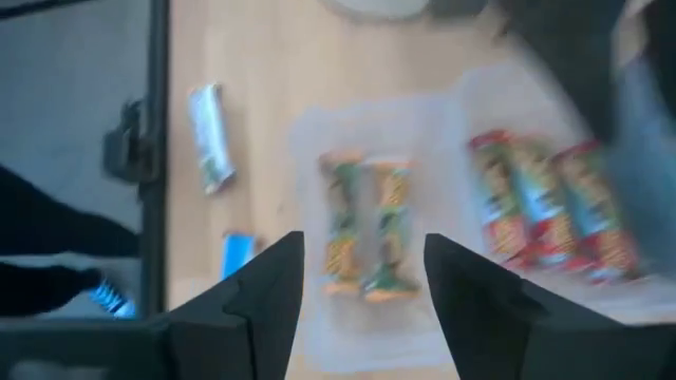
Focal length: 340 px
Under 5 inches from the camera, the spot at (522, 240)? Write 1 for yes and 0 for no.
0
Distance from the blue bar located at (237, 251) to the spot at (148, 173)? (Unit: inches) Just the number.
5.0
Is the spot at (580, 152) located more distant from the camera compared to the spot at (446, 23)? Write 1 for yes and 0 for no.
0
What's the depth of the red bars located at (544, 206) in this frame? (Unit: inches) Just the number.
11.3
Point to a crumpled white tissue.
Not found.
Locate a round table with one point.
No round table visible.
